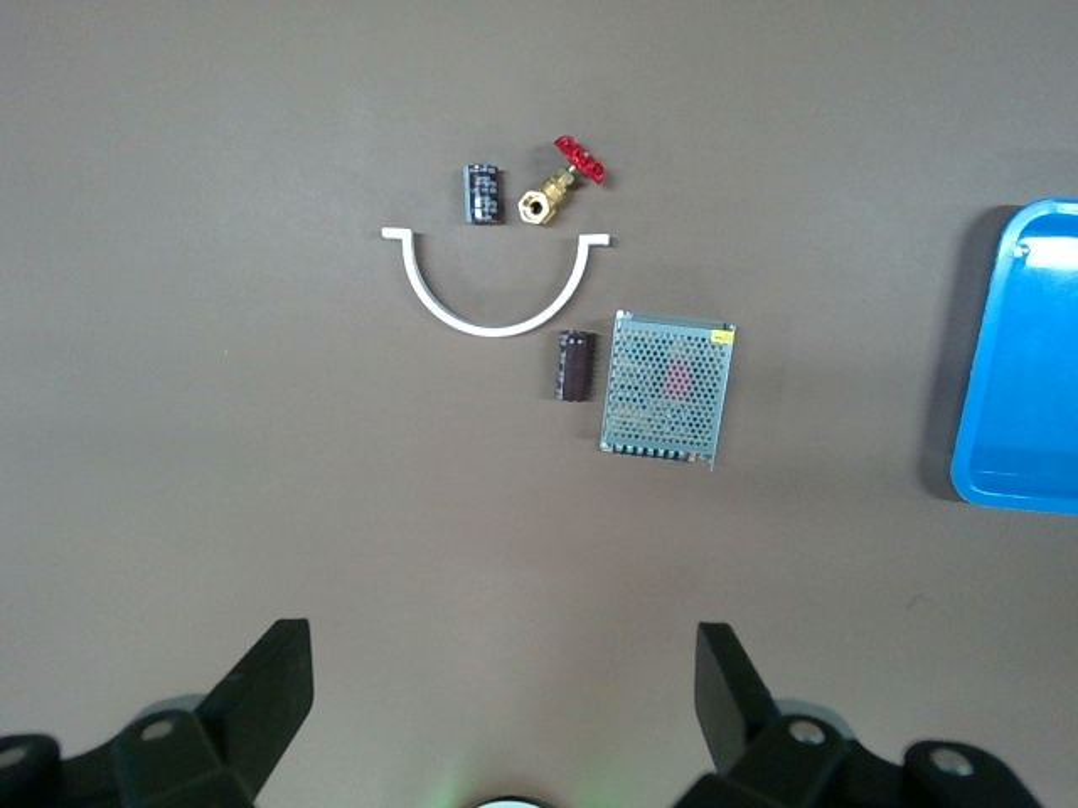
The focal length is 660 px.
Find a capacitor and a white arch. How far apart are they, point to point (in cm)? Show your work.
Capacitor: pixel (578, 364), depth ≈ 57.8 cm
White arch: pixel (490, 330), depth ≈ 57.8 cm
Gap across the image ≈ 8.3 cm
Depth gap = 57.8 - 57.8 = 0.0 cm
Total distance = sqrt(gap across the image^2 + depth gap^2) = sqrt(8.3^2 + 0.0^2) = 8.3 cm
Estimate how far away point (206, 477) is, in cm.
64.5
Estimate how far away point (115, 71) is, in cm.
57.2
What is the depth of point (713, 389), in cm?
56.6
